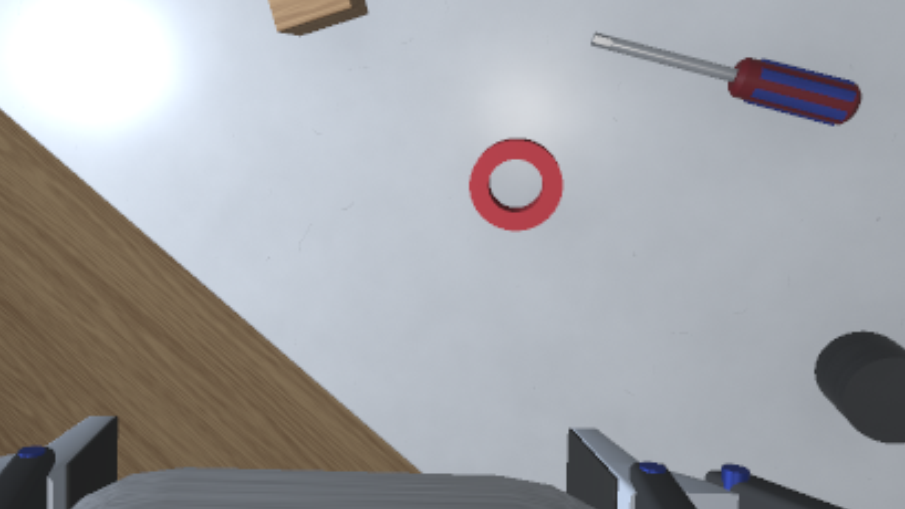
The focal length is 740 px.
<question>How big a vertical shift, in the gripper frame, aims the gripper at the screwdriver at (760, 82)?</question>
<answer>Offset is 11.7 cm up.</answer>
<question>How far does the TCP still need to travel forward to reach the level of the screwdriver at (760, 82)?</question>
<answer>23.5 cm ahead.</answer>
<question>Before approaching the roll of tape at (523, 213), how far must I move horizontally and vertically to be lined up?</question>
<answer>You'd go 10.6 cm to the right and 4.6 cm up.</answer>
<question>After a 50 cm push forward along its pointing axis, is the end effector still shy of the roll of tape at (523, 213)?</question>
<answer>no</answer>
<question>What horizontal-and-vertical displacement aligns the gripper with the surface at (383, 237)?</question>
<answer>2.4 cm to the right and 2.8 cm up should do it.</answer>
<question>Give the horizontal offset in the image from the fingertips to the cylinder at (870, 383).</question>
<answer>Just about 27.9 cm to the right.</answer>
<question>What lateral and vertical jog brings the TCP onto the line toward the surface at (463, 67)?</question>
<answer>It needs 7.2 cm to the right and 13.5 cm up.</answer>
